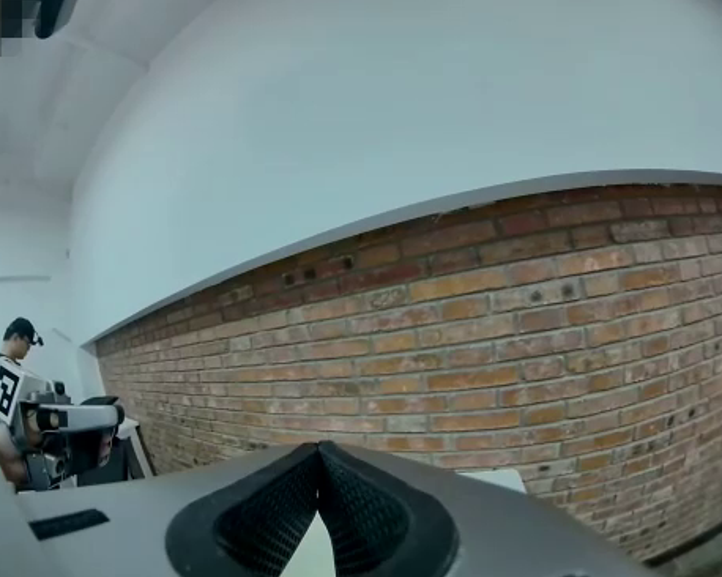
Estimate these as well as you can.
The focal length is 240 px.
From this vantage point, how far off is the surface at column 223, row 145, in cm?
The surface at column 223, row 145 sits about 64.8cm away.

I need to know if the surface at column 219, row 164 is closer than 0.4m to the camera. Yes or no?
No.

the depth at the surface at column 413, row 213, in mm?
It's roughly 543mm from the lens.

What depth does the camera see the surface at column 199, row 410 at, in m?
I'd say 0.849m.

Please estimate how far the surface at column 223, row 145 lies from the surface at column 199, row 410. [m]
Somewhere around 1.102m.

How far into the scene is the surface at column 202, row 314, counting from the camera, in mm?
Around 844mm.

